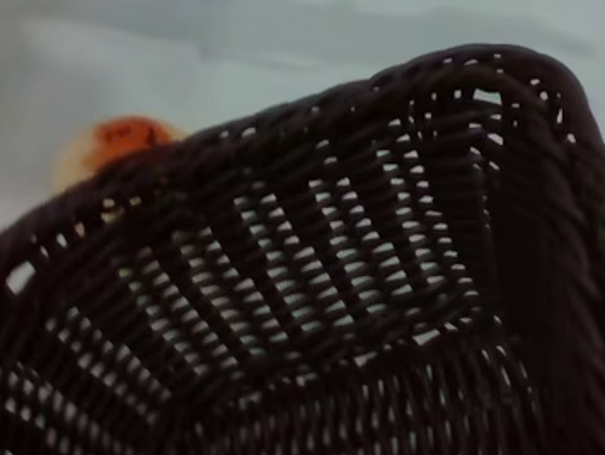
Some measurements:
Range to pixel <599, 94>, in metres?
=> 0.58
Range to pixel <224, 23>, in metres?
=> 0.60
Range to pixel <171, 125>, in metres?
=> 0.54
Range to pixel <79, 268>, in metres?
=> 0.37
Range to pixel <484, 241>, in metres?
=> 0.40
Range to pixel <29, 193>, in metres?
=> 0.50
